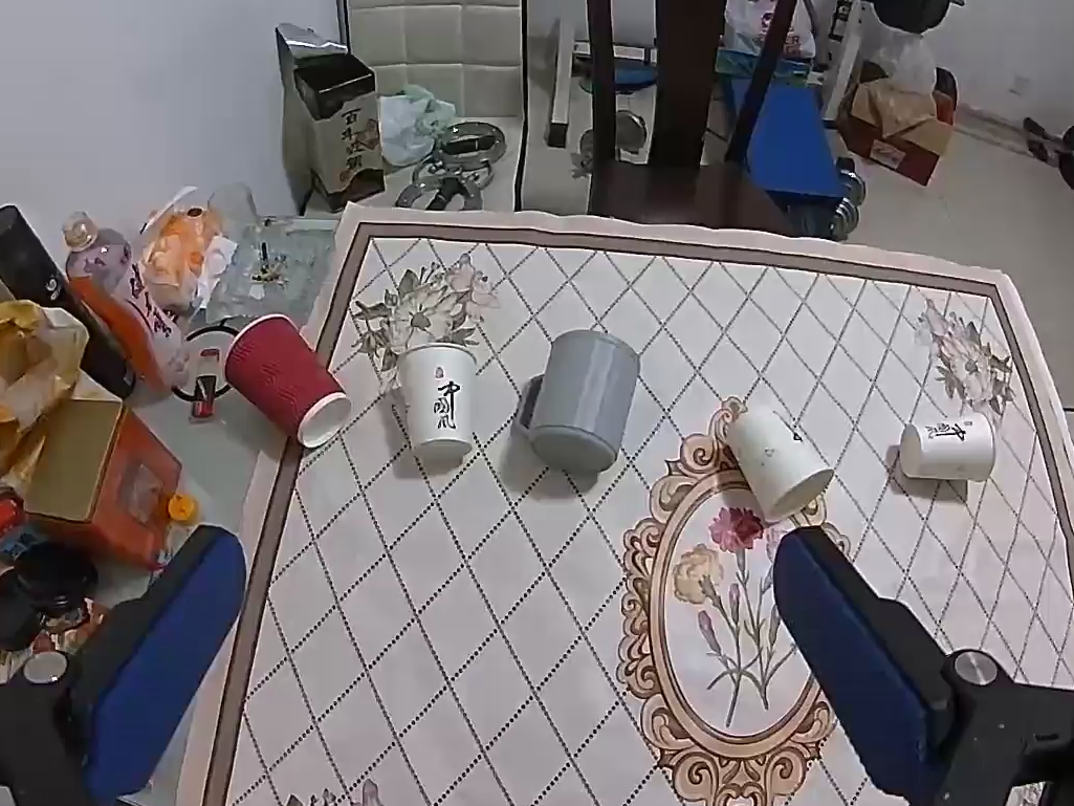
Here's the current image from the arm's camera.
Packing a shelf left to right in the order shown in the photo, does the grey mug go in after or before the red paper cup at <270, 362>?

After.

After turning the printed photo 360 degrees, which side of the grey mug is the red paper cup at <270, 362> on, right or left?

Left.

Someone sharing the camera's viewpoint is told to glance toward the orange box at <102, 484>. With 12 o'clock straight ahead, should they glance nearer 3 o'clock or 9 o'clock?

9 o'clock.

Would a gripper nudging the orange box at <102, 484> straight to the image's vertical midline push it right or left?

Right.

